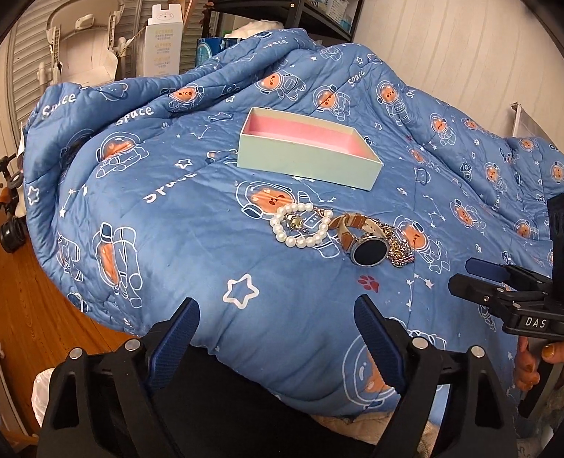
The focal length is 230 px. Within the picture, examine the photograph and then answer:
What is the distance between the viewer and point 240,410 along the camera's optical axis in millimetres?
129

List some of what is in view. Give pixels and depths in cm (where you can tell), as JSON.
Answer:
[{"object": "tall carton", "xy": [165, 40]}, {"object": "wooden floor", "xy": [24, 320]}, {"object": "black shelf rack", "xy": [278, 7]}, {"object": "white high chair", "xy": [87, 44]}, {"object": "small ride-on toy", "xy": [12, 217]}, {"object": "brown strap", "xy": [347, 239], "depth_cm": 21.5}]

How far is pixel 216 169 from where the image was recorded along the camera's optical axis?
27.1cm

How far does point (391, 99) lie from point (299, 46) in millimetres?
305

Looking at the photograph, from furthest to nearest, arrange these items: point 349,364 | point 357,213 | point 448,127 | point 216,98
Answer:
point 448,127, point 216,98, point 357,213, point 349,364

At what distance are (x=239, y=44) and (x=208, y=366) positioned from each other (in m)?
0.709

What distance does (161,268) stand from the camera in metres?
0.162

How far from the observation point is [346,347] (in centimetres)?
14.4

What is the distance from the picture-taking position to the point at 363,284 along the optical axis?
18.6 cm

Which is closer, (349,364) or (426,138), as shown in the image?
(349,364)

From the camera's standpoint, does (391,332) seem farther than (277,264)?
No

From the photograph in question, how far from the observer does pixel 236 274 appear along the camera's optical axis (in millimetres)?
169

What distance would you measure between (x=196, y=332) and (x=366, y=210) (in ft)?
0.780

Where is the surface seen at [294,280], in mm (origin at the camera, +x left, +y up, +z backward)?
(-10, -41, -175)

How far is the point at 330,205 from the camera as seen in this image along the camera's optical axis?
0.265 m

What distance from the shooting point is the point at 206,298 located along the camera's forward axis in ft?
0.503

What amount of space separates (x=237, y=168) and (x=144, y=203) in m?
0.134

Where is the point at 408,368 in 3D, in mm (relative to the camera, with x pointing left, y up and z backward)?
(-44, -48, -58)
